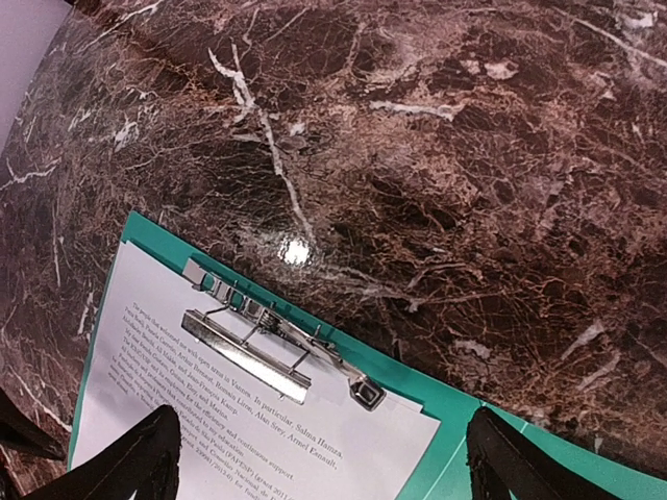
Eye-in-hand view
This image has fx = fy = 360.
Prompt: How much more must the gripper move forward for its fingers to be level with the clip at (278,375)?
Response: 4 centimeters

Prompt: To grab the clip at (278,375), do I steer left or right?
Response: left

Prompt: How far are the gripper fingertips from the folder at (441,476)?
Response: 7 centimeters

